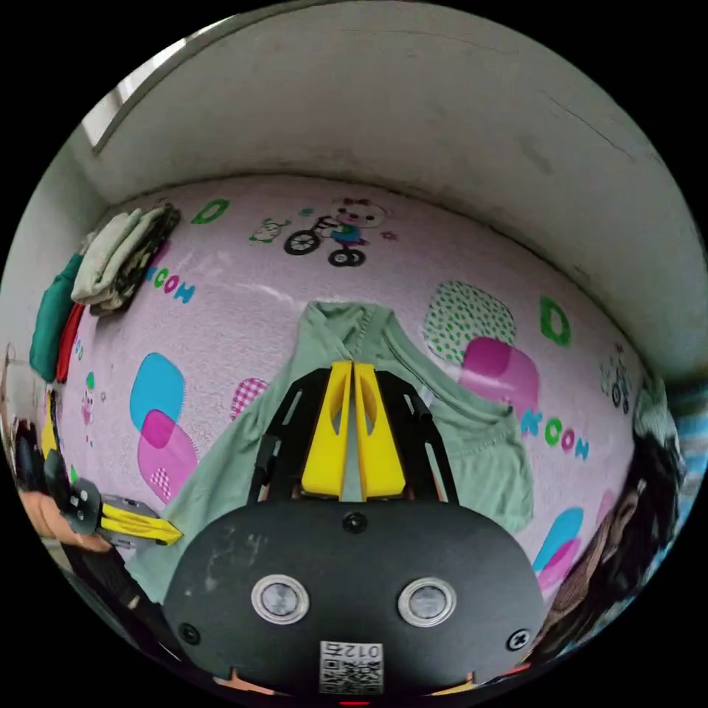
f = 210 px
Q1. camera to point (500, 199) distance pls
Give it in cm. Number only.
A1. 25.1

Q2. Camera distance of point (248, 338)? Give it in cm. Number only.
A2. 25.4

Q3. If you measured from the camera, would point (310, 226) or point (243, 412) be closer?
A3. point (243, 412)

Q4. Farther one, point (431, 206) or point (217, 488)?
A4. point (431, 206)

